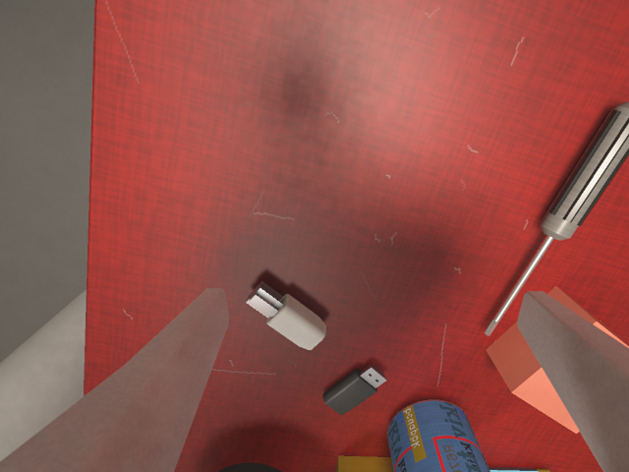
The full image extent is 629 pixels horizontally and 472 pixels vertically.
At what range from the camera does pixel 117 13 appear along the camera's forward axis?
0.479 ft

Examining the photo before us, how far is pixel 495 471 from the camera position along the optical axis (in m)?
0.241

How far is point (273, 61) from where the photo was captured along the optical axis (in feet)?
0.493

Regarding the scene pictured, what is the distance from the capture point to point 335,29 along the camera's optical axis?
0.474ft

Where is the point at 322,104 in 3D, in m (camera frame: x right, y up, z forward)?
(0.004, 0.057, 0.156)

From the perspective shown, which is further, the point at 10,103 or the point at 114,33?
the point at 10,103

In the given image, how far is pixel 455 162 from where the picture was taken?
0.536ft

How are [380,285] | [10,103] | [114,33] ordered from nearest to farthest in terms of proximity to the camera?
[114,33] → [380,285] → [10,103]

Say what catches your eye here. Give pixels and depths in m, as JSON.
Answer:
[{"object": "plug", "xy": [288, 316], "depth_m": 0.182}, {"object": "screwdriver", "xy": [586, 184], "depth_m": 0.151}]

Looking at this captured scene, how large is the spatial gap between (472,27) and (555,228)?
97mm

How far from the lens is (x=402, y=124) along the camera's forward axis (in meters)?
0.158

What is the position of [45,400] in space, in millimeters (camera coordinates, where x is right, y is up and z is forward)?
(-239, -148, 342)

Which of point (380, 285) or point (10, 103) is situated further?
point (10, 103)

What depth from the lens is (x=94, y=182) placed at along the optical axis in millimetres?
173

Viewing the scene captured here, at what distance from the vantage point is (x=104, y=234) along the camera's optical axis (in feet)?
0.603

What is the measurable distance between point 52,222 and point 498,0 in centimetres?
108.0

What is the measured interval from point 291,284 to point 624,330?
199 mm

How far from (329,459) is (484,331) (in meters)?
0.139
